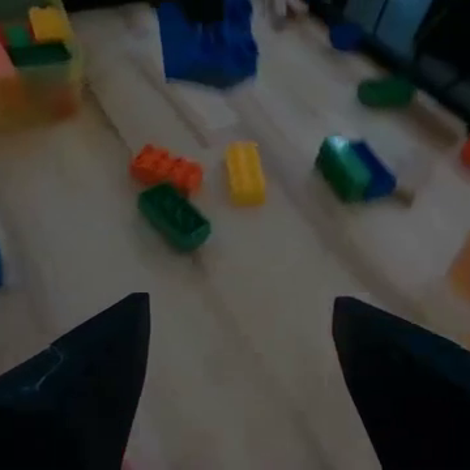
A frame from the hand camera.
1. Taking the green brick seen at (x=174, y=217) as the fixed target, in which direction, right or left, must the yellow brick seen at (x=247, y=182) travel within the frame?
left
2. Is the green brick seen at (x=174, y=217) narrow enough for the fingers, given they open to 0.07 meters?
Yes.
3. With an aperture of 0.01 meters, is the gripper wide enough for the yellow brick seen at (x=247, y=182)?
No.
